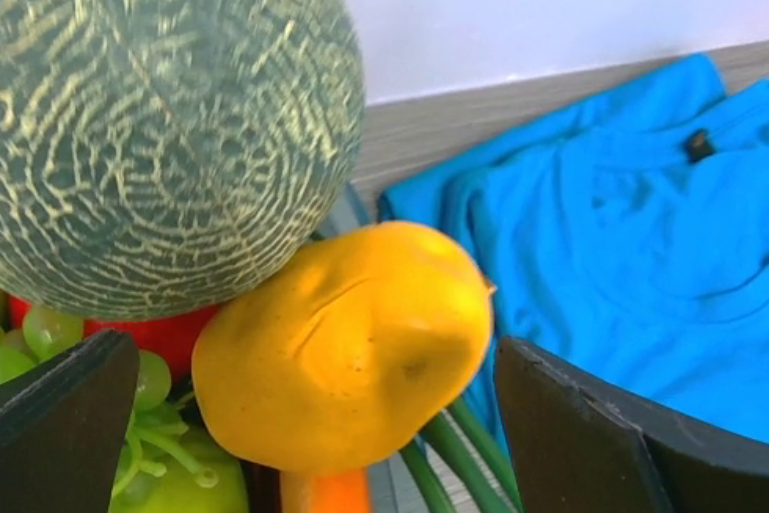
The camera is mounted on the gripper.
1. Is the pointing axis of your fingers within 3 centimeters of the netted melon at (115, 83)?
nope
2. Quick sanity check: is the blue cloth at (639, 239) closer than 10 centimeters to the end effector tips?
nope
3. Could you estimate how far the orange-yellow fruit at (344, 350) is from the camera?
about 15.1 centimeters
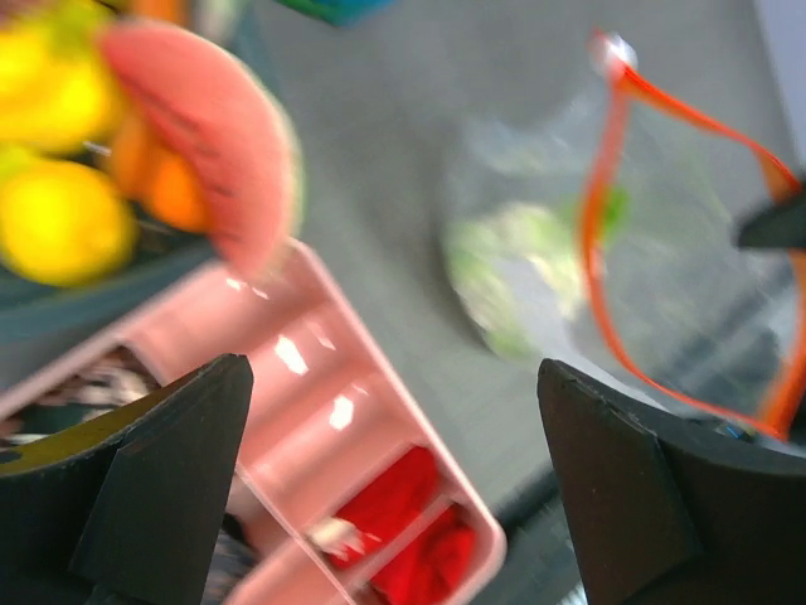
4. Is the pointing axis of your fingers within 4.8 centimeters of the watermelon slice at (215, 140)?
nope
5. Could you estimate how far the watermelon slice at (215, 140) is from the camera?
about 26.7 centimeters
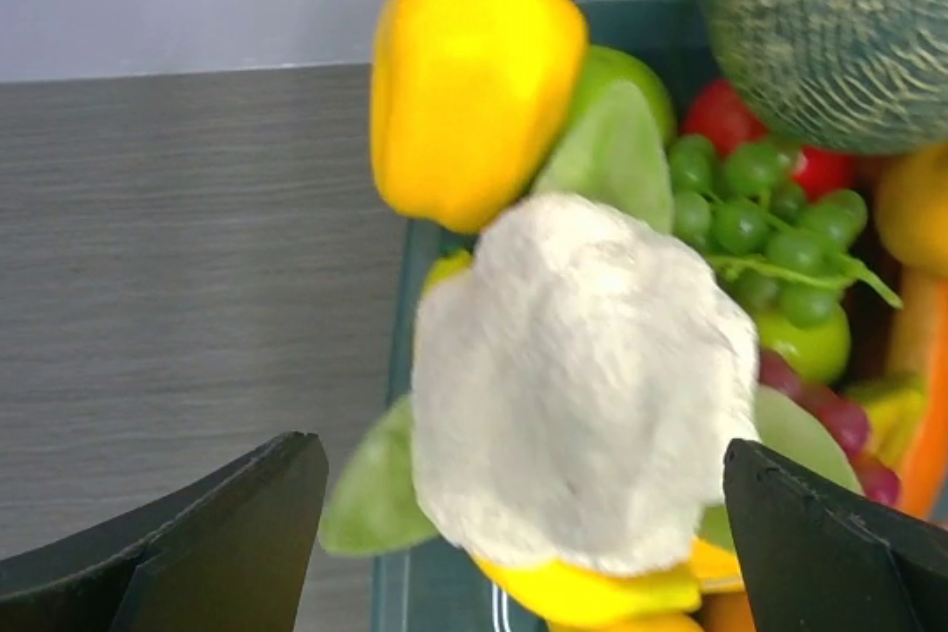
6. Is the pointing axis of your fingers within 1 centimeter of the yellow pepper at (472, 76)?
nope
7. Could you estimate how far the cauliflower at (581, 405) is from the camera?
about 18.2 centimeters
